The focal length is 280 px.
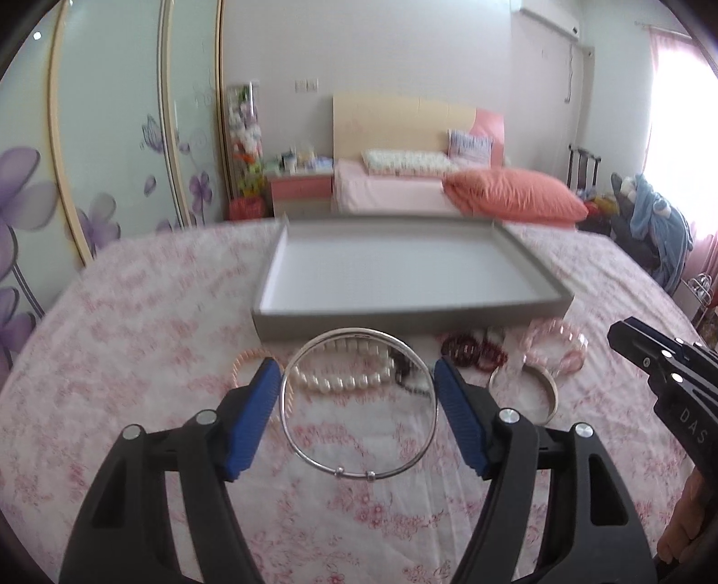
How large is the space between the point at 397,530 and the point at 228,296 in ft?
0.891

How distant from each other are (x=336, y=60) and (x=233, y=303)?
2208 millimetres

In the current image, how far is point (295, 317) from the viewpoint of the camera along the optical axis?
22.0cm

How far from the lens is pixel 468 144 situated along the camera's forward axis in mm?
1899

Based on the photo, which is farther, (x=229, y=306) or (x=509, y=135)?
(x=509, y=135)

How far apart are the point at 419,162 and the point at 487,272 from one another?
5.570 ft

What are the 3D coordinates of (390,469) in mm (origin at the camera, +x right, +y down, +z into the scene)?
(20, 113, 151)

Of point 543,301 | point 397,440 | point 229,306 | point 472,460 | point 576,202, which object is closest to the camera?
point 472,460

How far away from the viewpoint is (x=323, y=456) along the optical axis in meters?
0.158

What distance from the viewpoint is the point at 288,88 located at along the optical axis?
167.8 cm

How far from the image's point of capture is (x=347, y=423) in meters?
0.178

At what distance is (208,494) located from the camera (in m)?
0.044

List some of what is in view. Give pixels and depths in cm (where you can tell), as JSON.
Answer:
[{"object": "dark red bead bracelet", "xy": [473, 351]}, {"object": "open grey box lid", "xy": [405, 314], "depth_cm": 22.7}, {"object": "pink bead bracelet", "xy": [559, 346]}, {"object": "white pearl bracelet", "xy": [341, 382]}, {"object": "thin silver bangle", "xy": [359, 471]}, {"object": "pale bangle", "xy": [527, 396]}]

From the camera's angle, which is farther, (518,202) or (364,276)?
(518,202)

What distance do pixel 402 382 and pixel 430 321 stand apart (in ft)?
0.198

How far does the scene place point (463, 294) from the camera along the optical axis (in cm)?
29.6

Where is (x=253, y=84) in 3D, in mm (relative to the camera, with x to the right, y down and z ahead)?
(-763, -1493, 1494)

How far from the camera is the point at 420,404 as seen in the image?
0.191 metres
